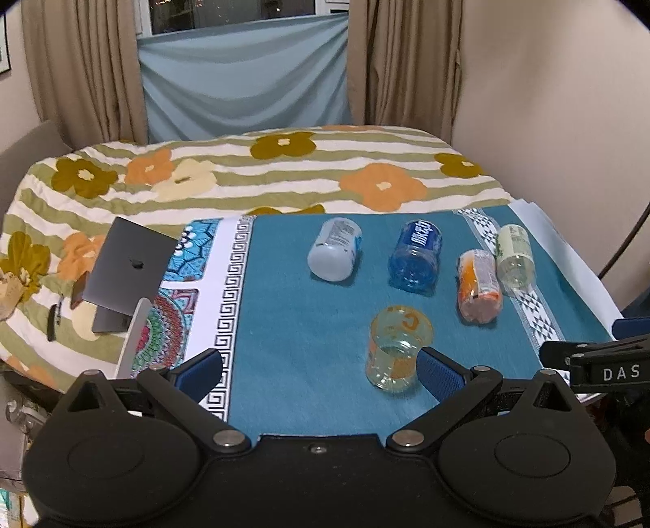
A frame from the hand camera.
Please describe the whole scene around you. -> I am in a bedroom, with my black, blue-padded gripper facing a surface covered by a teal cloth with patterned borders. Five small containers, some clear and some with labels, lie or stand on the cloth. Behind them are a bed with a striped, flowery cover, a grey laptop, and a window with beige curtains and a light blue cloth.
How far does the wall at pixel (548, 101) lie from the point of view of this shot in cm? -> 68.9 centimeters.
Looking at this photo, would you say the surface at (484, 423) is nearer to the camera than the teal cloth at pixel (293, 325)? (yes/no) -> Yes.
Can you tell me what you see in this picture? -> I see several small bottle-like and jar-like containers on a teal cloth with patterned borders, with a flower-patterned bed behind it and my black gripper in front.
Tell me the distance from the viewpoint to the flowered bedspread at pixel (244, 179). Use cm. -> 96.2 centimeters.
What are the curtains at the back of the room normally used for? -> Covering a window
